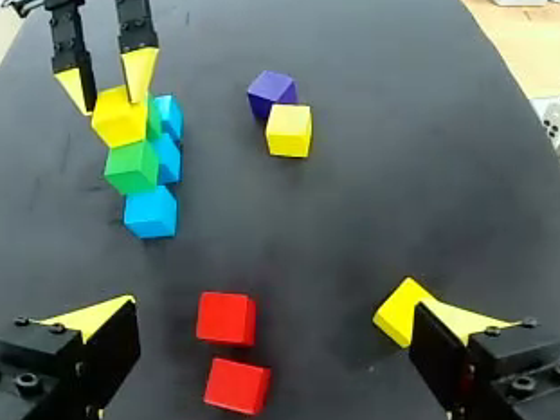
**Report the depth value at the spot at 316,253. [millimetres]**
Estimated at 269 mm.

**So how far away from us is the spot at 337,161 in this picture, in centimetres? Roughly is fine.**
Roughly 30 cm from the viewpoint.

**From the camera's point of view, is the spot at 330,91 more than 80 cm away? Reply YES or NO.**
NO

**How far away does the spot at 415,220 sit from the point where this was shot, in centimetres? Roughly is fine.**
27 cm.

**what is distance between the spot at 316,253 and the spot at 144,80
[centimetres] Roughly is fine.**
Estimated: 17 cm.

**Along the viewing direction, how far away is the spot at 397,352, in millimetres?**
230 mm or so.

